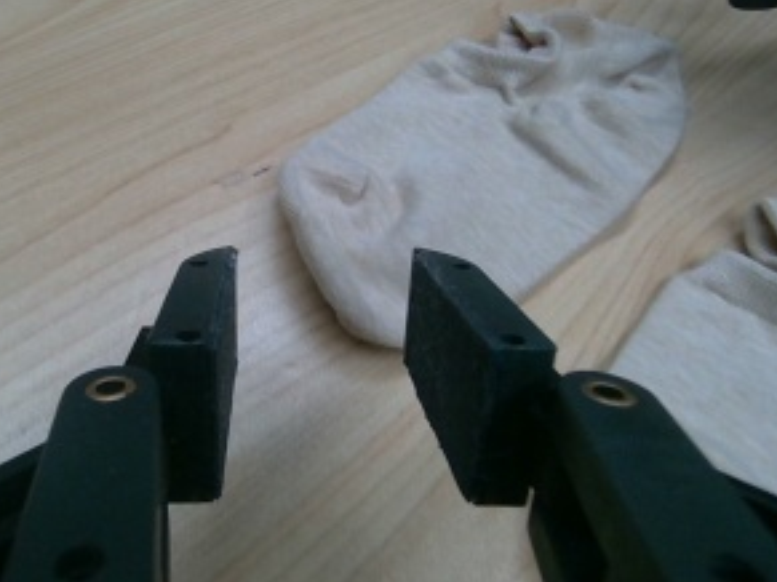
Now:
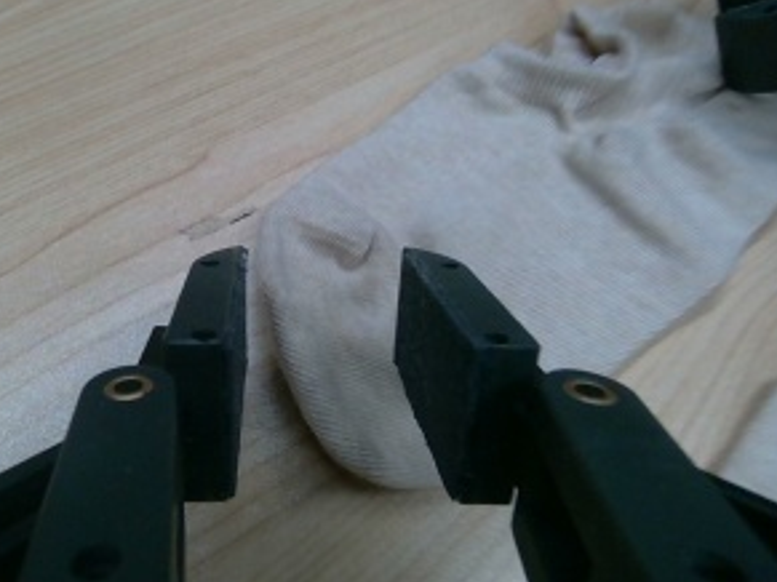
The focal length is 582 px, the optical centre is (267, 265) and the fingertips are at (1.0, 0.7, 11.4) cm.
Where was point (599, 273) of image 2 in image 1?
[539, 204]
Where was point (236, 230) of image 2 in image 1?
[259, 180]
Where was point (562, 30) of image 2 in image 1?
[504, 31]
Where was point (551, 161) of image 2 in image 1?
[499, 126]
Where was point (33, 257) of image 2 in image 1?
[99, 202]
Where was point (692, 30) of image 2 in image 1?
[605, 31]
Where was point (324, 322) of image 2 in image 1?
[334, 240]
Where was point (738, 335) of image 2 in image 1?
[644, 247]
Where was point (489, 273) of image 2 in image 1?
[458, 203]
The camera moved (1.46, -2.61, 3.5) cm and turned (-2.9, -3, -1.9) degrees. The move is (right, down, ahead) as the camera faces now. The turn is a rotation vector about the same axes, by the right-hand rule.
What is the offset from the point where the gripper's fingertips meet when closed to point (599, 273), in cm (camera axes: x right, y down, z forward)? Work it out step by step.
Same point in image 1: (539, 204)
Lens distortion: small
Without the rotation = (539, 204) rotated by (2.9, 3, 1.9) degrees = (581, 182)
Parallax in y = 182 - 273 = -91 px
Pixels from centre = 182 - 265 = -83 px
Depth = (focal length · move down - pixels from centre · move ahead) / parallax = (582 · (-2.61) - (-83) · 3.5) / (-91) = (-1519.02 - (-290.5)) / (-91) = -1228.52 / (-91) = 13.5 cm
Right of the camera = (x - centre x) · depth / focal length = (599 - 267) · 13.5 / 582 = 7.7 cm
Down from the camera = (y - centre y) · depth / focal length = (273 - 265) · 13.5 / 582 = 0.2 cm
Offset = (right, down, depth) - fingertips = (7.7, 0.2, 13.5) - (1.0, 0.7, 11.4) = (6.7, -0.5, 2.1) cm
Would the fingertips close on that exact spot? no
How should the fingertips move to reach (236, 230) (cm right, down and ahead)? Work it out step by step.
Same point in image 1: (259, 180)
Lens distortion: small
Without the rotation = (259, 180) rotated by (2.9, 3, 1.9) degrees = (293, 150)
Parallax in y = 150 - 230 = -80 px
Pixels from centre = 150 - 265 = -115 px
Depth = (focal length · move down - pixels from centre · move ahead) / parallax = (582 · (-2.61) - (-115) · 3.5) / (-80) = (-1519.02 - (-402.5)) / (-80) = -1116.52 / (-80) = 14.0 cm
Right of the camera = (x - centre x) · depth / focal length = (236 - 267) · 14.0 / 582 = -0.7 cm
Down from the camera = (y - centre y) · depth / focal length = (230 - 265) · 14.0 / 582 = -0.8 cm
Offset = (right, down, depth) - fingertips = (-0.7, -0.8, 14.0) - (1.0, 0.7, 11.4) = (-1.7, -1.5, 2.6) cm
Would the fingertips close on that exact spot? no
